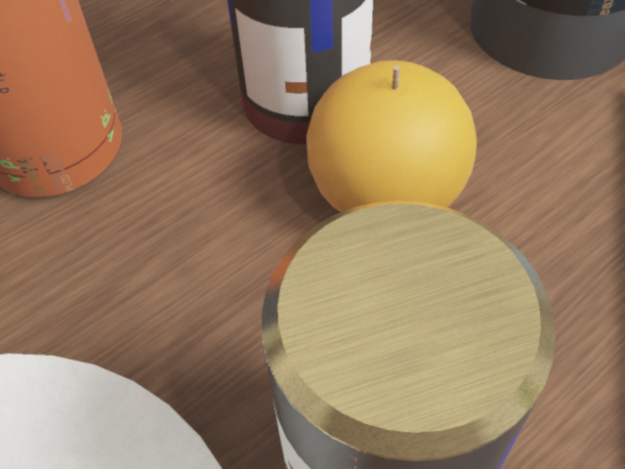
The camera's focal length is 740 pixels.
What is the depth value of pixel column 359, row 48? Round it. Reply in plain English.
Maybe 13 inches.
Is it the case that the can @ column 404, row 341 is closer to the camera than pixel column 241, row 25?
Yes
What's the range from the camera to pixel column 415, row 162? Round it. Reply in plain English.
Close to 11 inches.
